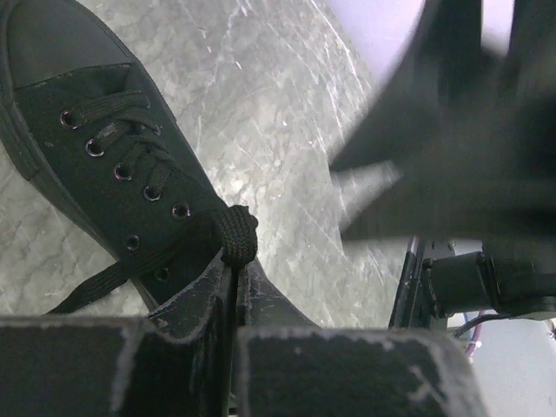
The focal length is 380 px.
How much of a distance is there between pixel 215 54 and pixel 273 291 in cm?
27.2

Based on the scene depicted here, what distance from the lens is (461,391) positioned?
32 millimetres

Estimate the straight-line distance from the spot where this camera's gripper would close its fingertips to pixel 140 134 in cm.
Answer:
8.4

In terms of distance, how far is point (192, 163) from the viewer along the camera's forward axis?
0.711 ft

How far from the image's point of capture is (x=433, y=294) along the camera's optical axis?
0.425 meters

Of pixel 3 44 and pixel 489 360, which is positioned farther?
pixel 489 360

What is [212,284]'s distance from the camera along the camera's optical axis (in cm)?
10.2

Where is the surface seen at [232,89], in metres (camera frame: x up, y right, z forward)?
(0.101, -0.039, 0.318)

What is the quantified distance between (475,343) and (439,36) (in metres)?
0.435

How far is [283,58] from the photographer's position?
1.287 feet

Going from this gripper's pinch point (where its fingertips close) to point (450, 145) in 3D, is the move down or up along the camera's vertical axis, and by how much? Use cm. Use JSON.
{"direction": "up", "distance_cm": 3.9}

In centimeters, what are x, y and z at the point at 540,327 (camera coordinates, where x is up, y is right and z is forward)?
(-22.9, 50.2, 74.3)

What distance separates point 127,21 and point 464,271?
39.5cm

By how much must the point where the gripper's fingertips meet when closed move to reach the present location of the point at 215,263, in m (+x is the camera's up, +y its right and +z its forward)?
(0.000, -0.005, -0.027)

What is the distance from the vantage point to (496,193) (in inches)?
5.25

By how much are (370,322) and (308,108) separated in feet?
0.730

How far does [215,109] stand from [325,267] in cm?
16.3

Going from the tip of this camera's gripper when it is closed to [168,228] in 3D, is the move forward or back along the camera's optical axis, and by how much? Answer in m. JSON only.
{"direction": "forward", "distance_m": 0.027}

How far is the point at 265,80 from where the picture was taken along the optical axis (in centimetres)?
35.7

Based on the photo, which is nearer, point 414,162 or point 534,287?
point 414,162

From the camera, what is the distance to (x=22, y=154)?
16.2 cm

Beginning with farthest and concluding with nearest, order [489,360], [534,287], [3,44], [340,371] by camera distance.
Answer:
[489,360]
[534,287]
[3,44]
[340,371]

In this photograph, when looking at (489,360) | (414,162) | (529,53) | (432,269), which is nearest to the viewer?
(529,53)

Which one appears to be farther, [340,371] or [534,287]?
[534,287]

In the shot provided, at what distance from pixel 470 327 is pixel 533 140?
0.391 metres

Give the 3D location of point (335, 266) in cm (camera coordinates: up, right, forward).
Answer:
(-5.2, 5.1, 34.2)

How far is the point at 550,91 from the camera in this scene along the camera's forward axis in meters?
0.113
